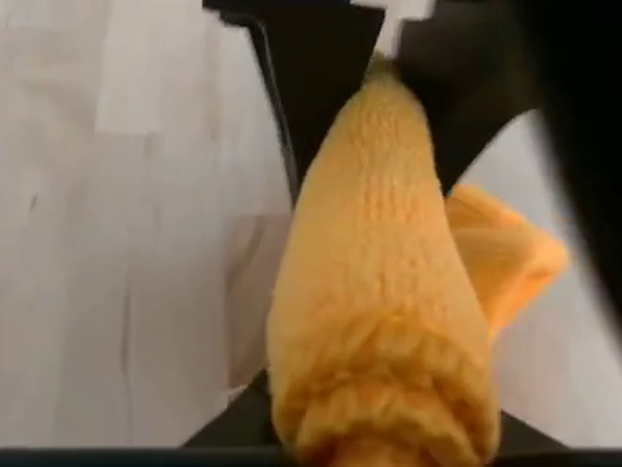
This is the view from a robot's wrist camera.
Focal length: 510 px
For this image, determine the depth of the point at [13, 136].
0.172 m
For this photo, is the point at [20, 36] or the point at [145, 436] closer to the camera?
the point at [145, 436]
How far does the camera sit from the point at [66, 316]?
0.143 m
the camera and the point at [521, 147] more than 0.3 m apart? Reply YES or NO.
NO
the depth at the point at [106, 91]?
0.191 m
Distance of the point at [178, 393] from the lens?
0.138 m
